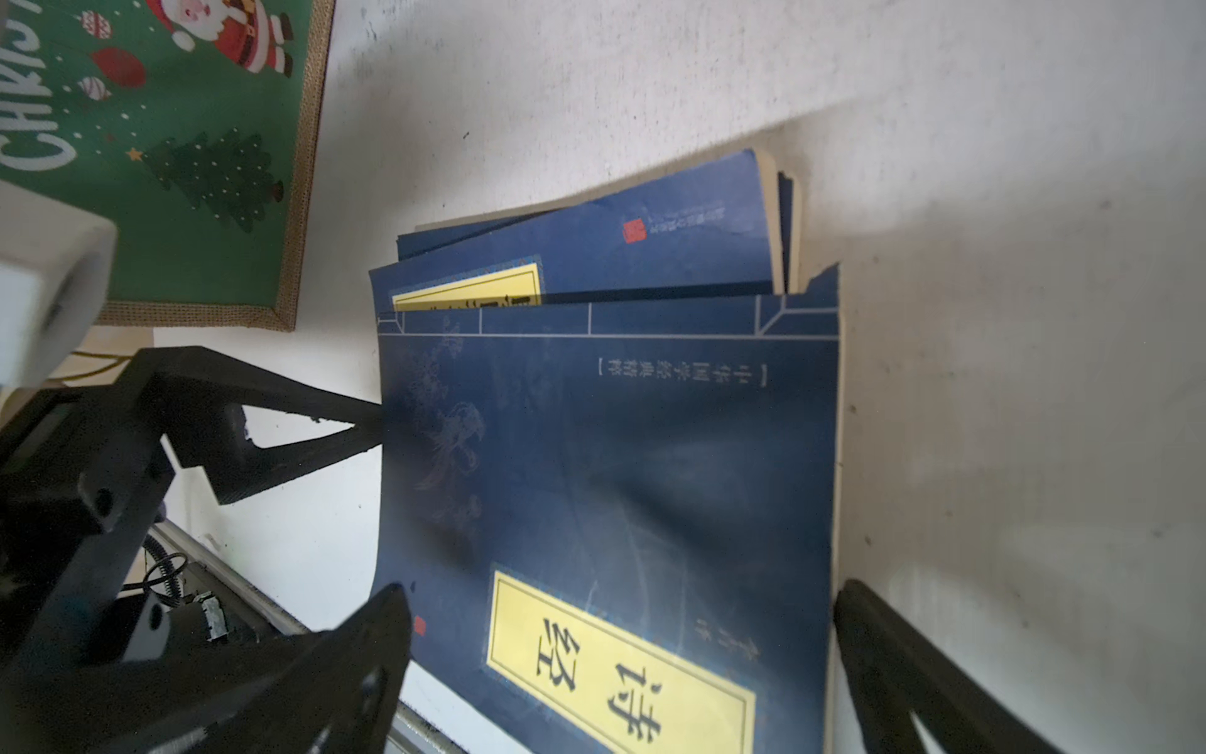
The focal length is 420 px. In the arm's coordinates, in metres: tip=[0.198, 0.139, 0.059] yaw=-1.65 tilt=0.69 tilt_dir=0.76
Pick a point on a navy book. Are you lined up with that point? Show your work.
Navy book: pixel (609, 446)
Where the gripper would land, going straight down: (651, 576)
Gap right in the picture: about -0.013 m
Gap up in the picture: about 0.030 m
Picture right, in the arm's axes = (cos(yaw), sin(yaw)) = (cos(-1.65), sin(-1.65)) = (-0.079, -0.997)
Picture up, in the arm's axes = (-sin(yaw), cos(yaw)) = (0.997, -0.079)
Move = gap right * picture right + gap up * picture up = -0.013 * (-0.079, -0.997) + 0.030 * (0.997, -0.079) = (0.031, 0.011) m
New position = tip + move = (0.198, 0.139) + (0.031, 0.011) = (0.229, 0.150) m
Length of the move = sqrt(0.031^2 + 0.011^2) = 0.033 m
Lined up (within 0.02 m)? 0.033 >= 0.02, so no
